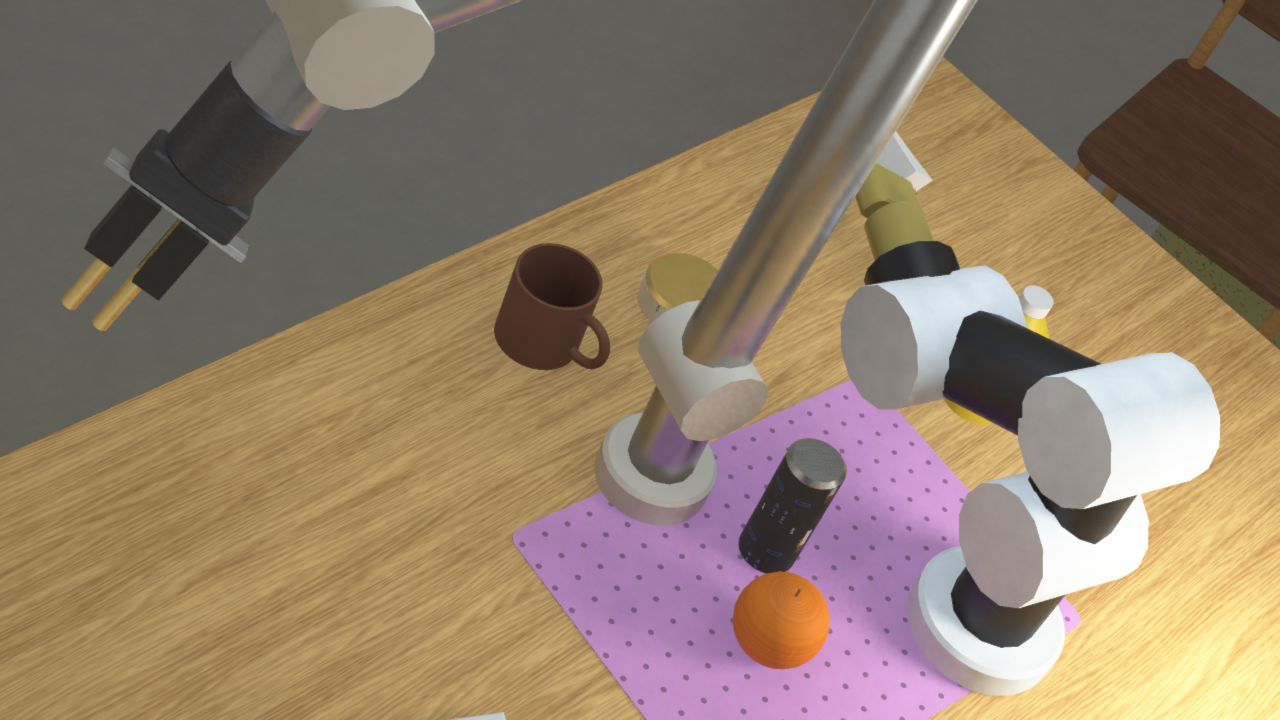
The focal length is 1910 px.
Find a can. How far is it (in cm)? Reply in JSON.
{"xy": [792, 505], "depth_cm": 158.9}
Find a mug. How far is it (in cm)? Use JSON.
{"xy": [544, 324], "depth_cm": 169.8}
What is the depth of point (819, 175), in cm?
139.9
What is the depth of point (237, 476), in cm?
157.2
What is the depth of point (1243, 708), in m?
1.721
